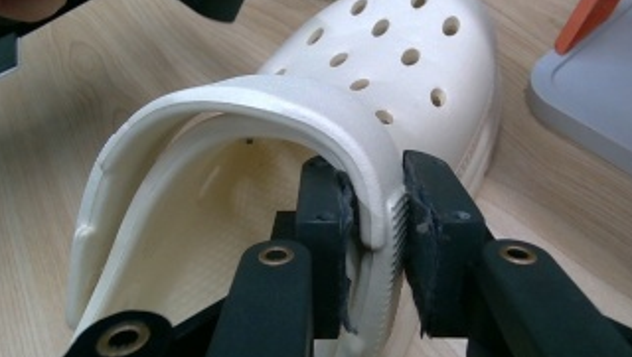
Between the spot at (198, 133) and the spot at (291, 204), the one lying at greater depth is the spot at (291, 204).
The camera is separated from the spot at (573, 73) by 7.6 inches.
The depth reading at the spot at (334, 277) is 3.0 inches.
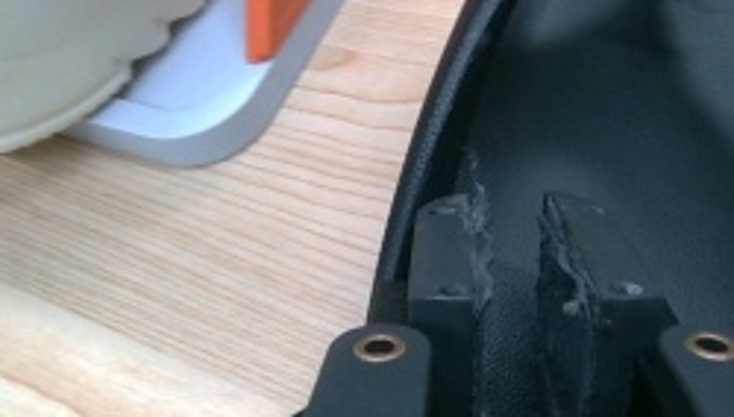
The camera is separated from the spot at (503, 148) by 6.3 inches.
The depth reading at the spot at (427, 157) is 4.2 inches.
